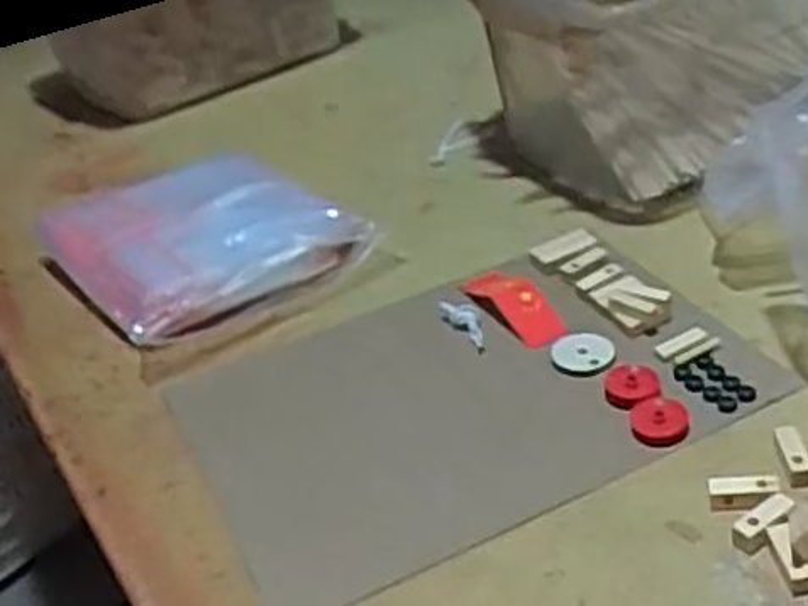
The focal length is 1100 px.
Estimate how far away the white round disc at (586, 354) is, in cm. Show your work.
Edges: (550, 354), (616, 354)
Physical size ≈ 3.5 cm
Size in the image = 616 - 550 = 66 px
Distance from the camera = focal length × physical size / size in the image = 1100 × 3.5 / 66 = 58.3 cm
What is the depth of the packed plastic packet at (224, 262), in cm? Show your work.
Edges: (94, 306), (354, 214)
Physical size ≈ 17.4 cm
Size in the image = √((354 - 94)² + (306 - 214)²) = 276 px
Distance from the camera = focal length × physical size / size in the image = 1100 × 17.4 / 276 = 69.3 cm
